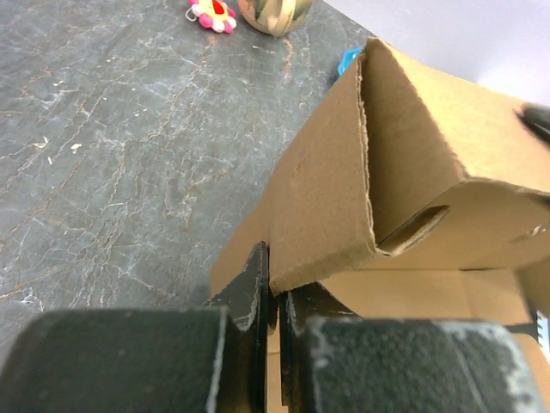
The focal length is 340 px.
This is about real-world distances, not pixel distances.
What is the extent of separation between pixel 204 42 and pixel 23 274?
323 mm

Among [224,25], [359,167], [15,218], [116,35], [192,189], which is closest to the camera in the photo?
[359,167]

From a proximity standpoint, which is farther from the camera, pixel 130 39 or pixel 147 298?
pixel 130 39

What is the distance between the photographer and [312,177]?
0.094 meters

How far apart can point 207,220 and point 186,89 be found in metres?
0.161

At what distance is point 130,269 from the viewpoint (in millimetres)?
247

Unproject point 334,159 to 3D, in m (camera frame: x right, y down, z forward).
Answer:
(0.014, -0.012, 0.085)

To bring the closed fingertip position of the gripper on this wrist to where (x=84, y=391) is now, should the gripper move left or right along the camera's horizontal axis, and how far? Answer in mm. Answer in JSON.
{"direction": "left", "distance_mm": 16}

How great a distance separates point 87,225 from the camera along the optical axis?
0.827ft

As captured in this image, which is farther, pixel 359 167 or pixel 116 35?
pixel 116 35

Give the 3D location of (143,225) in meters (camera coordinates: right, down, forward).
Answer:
(-0.108, 0.014, 0.267)

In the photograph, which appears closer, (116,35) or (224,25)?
(116,35)

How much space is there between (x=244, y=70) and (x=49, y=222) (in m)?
0.274

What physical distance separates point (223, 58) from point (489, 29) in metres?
0.449

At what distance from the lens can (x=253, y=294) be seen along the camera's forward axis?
0.088m

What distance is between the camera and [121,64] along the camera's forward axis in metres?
0.348

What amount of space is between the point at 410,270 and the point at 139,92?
30.5 centimetres

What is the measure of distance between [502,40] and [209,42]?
0.480m

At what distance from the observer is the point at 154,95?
341mm

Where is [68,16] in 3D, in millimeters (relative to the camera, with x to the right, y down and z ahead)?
(-227, -204, 357)

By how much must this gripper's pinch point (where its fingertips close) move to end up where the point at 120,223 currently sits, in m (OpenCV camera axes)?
(-0.123, -0.006, 0.113)

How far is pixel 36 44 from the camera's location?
1.062 ft

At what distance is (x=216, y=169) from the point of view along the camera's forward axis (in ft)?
1.052

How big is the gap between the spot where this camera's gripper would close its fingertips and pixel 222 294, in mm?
62

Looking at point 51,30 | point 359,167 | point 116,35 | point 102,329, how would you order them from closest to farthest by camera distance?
point 102,329, point 359,167, point 51,30, point 116,35

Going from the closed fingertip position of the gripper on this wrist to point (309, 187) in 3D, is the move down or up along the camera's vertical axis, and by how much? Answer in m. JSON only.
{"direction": "up", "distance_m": 0.024}

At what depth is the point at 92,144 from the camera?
0.289 meters
